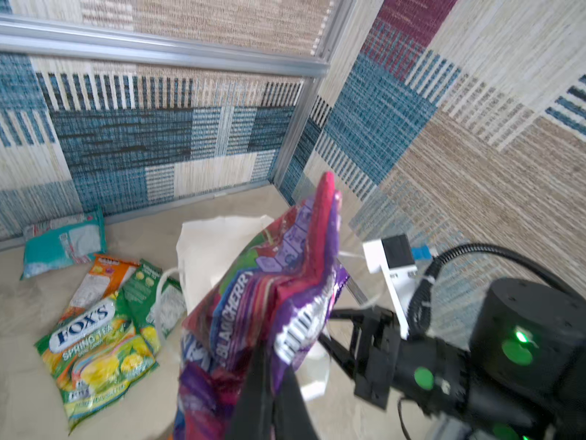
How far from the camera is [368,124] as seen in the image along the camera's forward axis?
59.9 cm

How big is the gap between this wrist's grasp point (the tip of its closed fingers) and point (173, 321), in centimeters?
46.9

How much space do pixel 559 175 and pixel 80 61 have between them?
746 millimetres

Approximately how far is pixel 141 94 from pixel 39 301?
0.407 metres

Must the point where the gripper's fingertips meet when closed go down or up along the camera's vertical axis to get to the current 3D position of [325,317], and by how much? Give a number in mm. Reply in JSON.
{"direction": "up", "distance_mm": 18}

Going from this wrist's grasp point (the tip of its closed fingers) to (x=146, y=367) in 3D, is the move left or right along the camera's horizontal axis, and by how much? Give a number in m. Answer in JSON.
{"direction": "left", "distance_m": 0.241}

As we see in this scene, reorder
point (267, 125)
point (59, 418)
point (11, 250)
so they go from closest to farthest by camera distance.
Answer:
point (59, 418) → point (11, 250) → point (267, 125)

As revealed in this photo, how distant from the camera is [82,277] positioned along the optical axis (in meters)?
0.466

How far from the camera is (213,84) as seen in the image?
0.515m

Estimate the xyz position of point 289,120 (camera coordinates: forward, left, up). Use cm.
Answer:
(74.5, 1.5, 28.5)

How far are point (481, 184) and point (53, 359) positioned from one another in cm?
76.8

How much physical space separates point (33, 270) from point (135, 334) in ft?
0.751

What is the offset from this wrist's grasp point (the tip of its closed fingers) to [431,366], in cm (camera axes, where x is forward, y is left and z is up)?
(14.3, -13.3, -7.7)

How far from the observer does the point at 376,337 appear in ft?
0.860

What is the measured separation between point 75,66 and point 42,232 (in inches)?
12.40

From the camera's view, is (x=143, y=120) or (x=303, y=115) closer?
(x=143, y=120)

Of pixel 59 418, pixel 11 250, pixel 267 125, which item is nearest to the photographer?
pixel 59 418

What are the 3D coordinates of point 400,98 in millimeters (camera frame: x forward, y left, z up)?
(533, -224, 241)

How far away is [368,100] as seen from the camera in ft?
1.921

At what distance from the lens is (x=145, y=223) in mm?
586

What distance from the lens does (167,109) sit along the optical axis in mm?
491

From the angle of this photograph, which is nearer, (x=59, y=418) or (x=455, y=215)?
(x=59, y=418)

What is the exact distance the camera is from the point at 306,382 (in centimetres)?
26.8

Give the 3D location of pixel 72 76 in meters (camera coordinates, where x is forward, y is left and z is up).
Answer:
(0.353, 0.348, 0.213)

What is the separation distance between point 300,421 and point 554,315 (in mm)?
228

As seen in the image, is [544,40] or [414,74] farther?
[414,74]

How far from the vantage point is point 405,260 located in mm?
267
